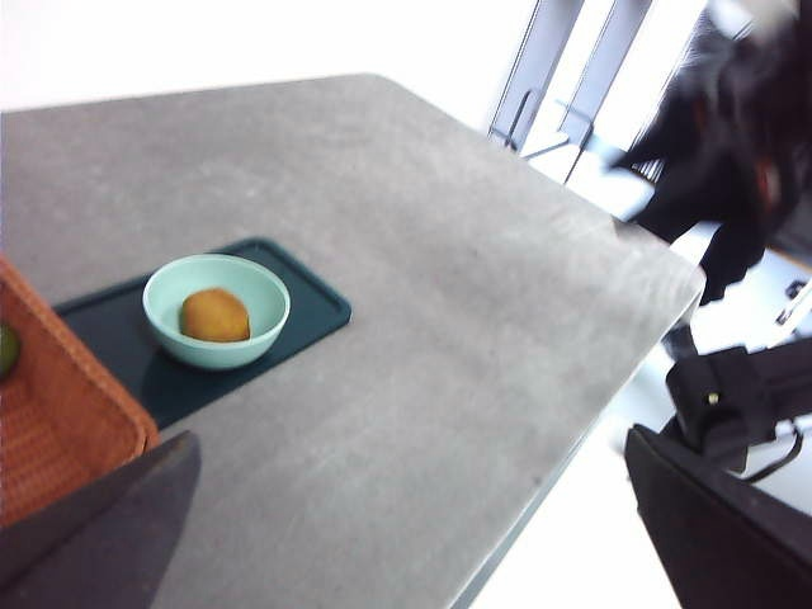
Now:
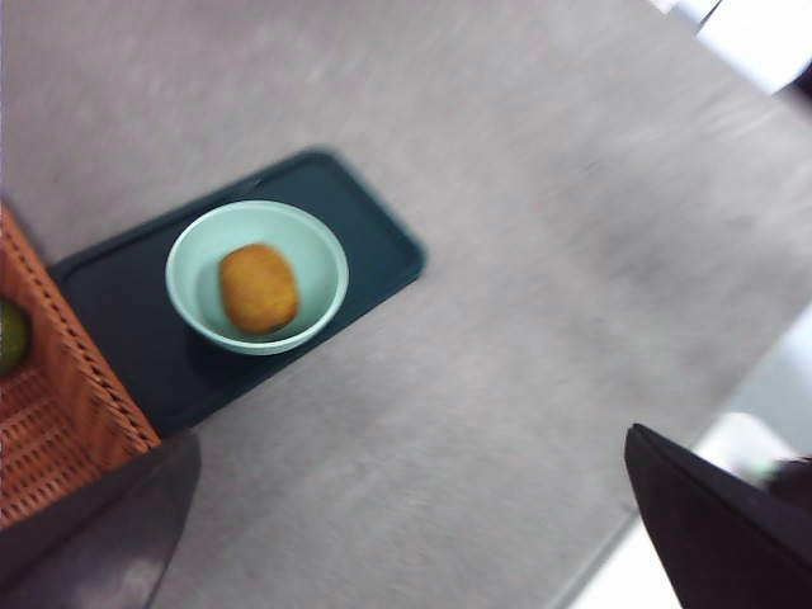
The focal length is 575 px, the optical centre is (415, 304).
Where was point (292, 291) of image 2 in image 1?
[245, 318]
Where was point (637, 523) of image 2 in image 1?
[545, 493]
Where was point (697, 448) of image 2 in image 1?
[584, 438]
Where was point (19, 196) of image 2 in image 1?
[3, 268]
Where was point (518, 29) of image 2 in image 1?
[407, 169]
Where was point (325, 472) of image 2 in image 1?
[278, 463]
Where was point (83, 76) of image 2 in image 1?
[57, 190]
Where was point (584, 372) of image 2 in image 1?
[487, 388]
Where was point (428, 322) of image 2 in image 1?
[357, 355]
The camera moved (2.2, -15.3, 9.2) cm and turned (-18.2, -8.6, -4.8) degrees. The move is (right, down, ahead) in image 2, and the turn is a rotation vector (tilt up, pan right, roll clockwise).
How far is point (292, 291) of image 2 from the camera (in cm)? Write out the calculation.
Same point in image 1: (245, 318)
Lens distortion: small
Corrected for the turn = (245, 318) rotated by (18.2, 8.6, 4.8) degrees = (338, 122)
Shift in y = 122 − 291 = -169 px
Pixels from centre = 122 − 304 = -182 px
Depth = (focal length × move down − pixels from centre × move ahead) / shift = (575 × (-15.3) − (-182) × 9.2) / (-169) = (-8797.5 − (-1674.4)) / (-169) = -7123.1 / (-169) = 42.1 cm
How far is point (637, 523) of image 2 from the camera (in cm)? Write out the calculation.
Same point in image 1: (545, 493)
Lens distortion: small
Corrected for the turn = (545, 493) rotated by (18.2, 8.6, 4.8) degrees = (621, 321)
Shift in y = 321 − 523 = -202 px
Pixels from centre = 321 − 304 = 17 px
Depth = (focal length × move down − pixels from centre × move ahead) / shift = (575 × (-15.3) − 17 × 9.2) / (-202) = (-8797.5 − 156.4) / (-202) = -8953.9 / (-202) = 44.3 cm
